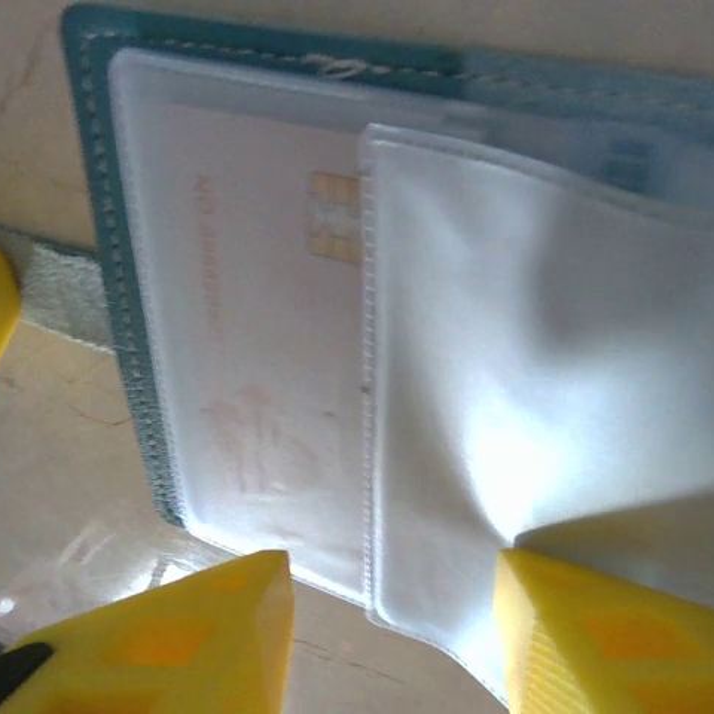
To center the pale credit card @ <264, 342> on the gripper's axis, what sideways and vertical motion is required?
Shift 21 mm to the left and 32 mm up.
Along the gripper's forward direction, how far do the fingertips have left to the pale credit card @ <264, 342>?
The pale credit card @ <264, 342>: 20 mm.
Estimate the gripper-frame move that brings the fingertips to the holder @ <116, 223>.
Measured from the fingertips in the end effector's frame, the holder @ <116, 223> lies 47 mm to the left, 49 mm up and 31 mm forward.
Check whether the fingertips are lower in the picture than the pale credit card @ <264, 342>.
Yes.
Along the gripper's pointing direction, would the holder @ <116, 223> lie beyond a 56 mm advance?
no
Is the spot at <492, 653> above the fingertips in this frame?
No.
